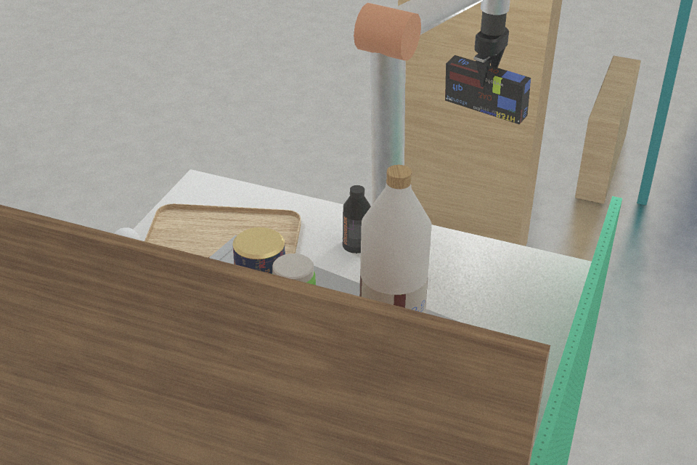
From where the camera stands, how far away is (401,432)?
3.948 feet

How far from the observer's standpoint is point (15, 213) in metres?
1.255

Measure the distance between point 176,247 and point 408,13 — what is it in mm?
806

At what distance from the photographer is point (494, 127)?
3100 mm

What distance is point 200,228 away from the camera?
7.084 ft

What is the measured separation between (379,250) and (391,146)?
1.499ft

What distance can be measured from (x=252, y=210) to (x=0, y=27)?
10.393 ft

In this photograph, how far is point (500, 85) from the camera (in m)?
2.073

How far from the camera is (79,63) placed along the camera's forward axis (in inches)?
179.75

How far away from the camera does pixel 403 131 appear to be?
1.676m

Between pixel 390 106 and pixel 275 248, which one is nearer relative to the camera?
pixel 275 248

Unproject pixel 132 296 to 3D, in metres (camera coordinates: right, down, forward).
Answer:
(-0.264, 0.078, 1.244)

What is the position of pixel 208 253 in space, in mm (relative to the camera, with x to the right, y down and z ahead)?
(-287, 42, 2090)

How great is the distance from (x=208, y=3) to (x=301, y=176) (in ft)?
5.477

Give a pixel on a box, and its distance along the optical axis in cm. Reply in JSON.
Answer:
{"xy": [494, 93], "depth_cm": 209.3}

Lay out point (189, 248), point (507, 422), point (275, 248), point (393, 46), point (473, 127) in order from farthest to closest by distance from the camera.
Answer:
point (473, 127) → point (189, 248) → point (393, 46) → point (275, 248) → point (507, 422)

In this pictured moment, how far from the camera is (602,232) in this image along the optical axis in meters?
1.904

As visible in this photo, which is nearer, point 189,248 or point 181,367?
point 181,367
